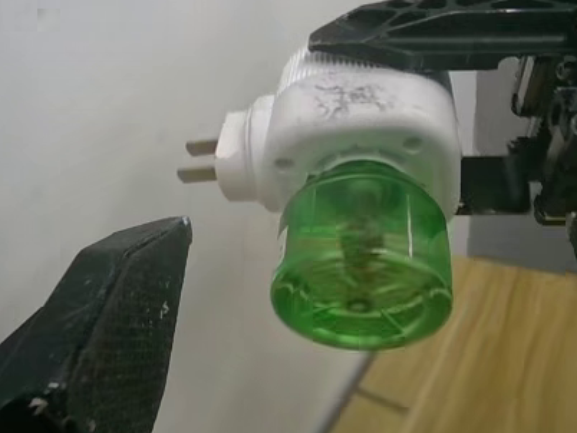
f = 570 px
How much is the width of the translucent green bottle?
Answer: Approx. 3.3cm.
